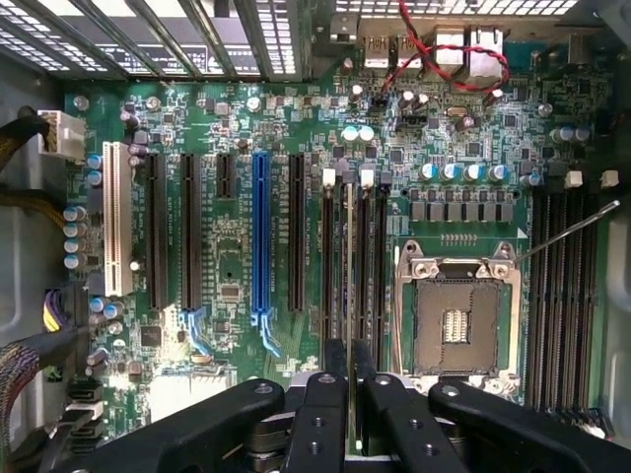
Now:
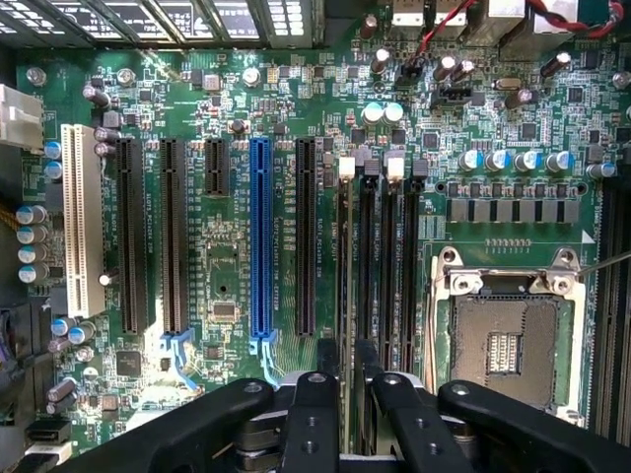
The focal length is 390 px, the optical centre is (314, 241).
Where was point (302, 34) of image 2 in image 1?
[294, 73]
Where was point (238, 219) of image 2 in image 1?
[242, 217]
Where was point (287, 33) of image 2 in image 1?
[282, 71]
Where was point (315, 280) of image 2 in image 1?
[304, 267]
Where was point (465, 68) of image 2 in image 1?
[422, 100]
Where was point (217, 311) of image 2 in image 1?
[224, 293]
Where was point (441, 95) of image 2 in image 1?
[403, 120]
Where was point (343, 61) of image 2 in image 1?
[327, 93]
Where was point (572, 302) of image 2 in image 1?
[510, 285]
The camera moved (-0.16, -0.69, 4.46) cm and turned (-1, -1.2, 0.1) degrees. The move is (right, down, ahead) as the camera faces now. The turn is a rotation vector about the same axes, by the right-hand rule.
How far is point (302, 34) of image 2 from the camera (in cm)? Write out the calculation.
In image 1: (294, 73)
Lens distortion: small
With the camera's turn undone = (294, 73) rotated by (1, 1.2, -0.1) degrees = (302, 65)
Parallax in y = 65 - 34 = 31 px
Pixels from centre = 65 - 241 = -176 px
Depth = (focal length * move down - pixels from centre * move ahead) / parallax = (390 * (-0.69) - (-176) * 4.46) / 31 = (-269.1 - (-784.96)) / 31 = 515.86 / 31 = 16.6 cm
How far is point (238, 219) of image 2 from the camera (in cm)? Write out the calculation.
In image 1: (242, 217)
Lens distortion: small
With the camera's turn undone = (242, 217) rotated by (1, 1.2, -0.1) degrees = (250, 210)
Parallax in x = 250 - 238 = 12 px
Pixels from centre = 250 - 314 = -64 px
Depth = (focal length * move right - pixels from centre * move ahead) / parallax = (390 * (-0.16) - (-64) * 4.46) / 12 = (-62.4 - (-285.44)) / 12 = 223.04 / 12 = 18.6 cm
